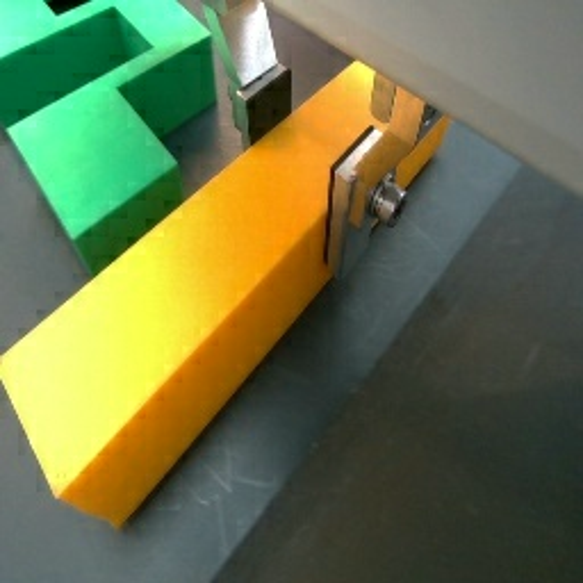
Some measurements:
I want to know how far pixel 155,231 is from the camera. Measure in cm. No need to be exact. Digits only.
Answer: 11
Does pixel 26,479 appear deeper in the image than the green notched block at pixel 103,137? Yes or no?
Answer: No.
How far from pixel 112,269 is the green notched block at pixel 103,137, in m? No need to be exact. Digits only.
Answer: 0.07
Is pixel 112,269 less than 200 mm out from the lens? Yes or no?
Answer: Yes.
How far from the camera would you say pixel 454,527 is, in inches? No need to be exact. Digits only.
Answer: 3
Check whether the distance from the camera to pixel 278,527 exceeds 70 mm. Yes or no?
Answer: Yes.
